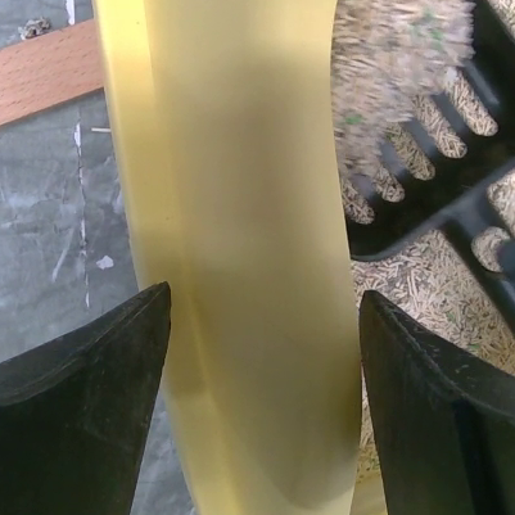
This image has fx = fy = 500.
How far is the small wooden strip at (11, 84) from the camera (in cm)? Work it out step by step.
Real size ~ 2.5 cm
Endpoints: (0, 50), (22, 116)
Size in pixels = sqrt((22 - 0)**2 + (116 - 50)**2) = 70 px
Distance = focal length * real size / size in pixels = 500 * 2.5 / 70 = 17.9 cm
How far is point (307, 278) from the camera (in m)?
0.104
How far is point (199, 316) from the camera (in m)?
0.131
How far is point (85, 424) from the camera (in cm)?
9.0
